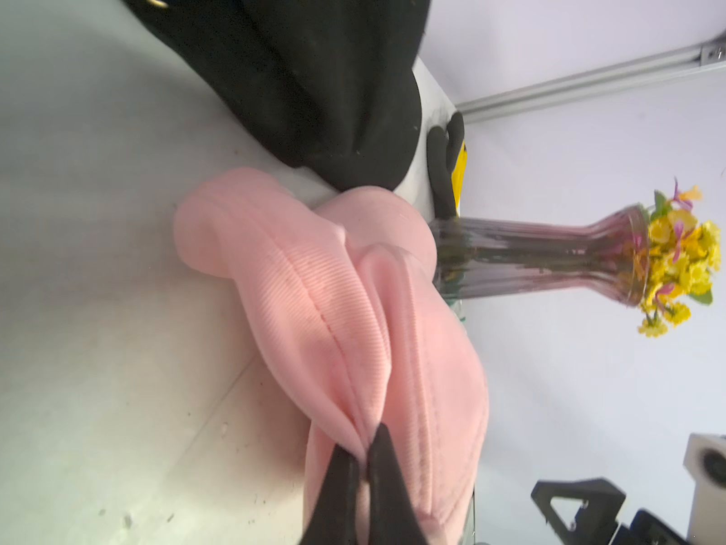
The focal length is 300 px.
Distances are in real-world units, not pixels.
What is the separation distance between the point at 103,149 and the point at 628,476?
0.847 metres

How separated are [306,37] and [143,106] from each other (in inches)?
2.62

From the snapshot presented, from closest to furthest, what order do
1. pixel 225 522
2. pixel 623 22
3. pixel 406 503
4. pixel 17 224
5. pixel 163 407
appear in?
pixel 406 503 < pixel 17 224 < pixel 163 407 < pixel 225 522 < pixel 623 22

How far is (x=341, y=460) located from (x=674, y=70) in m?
0.690

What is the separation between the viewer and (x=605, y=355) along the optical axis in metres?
0.559

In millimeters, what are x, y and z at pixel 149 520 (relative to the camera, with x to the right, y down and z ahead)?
(-81, 89, 118)

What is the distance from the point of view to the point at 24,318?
0.292 ft

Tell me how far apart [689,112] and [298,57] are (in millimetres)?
654

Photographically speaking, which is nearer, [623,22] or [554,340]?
[623,22]

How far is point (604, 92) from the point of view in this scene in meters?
0.502

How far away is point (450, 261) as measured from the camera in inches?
14.51

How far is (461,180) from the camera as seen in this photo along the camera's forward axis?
1.583ft

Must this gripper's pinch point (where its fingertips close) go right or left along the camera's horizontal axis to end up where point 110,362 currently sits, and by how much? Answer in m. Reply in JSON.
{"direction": "left", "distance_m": 0.089}

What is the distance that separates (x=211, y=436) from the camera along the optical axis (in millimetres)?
140

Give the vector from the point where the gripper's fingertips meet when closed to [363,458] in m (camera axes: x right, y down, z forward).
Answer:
(-0.001, -0.005, -0.017)

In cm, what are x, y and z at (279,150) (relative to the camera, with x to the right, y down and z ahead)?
(-4.5, -6.1, 16.4)

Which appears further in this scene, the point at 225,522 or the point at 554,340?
the point at 554,340

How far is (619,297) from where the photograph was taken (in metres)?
0.303

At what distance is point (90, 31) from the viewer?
3.96 inches

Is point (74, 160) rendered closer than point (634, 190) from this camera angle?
Yes

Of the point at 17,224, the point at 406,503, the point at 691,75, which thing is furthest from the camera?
the point at 691,75

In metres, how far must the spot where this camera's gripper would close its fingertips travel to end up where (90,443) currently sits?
0.092

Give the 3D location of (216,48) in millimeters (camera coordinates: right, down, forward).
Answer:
(-56, -80, 116)

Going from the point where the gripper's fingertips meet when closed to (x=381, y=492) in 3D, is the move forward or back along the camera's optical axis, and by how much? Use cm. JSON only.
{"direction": "back", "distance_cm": 2.8}

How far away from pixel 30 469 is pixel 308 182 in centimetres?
16.5

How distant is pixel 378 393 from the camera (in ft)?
0.289

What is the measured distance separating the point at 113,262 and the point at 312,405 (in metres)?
0.085
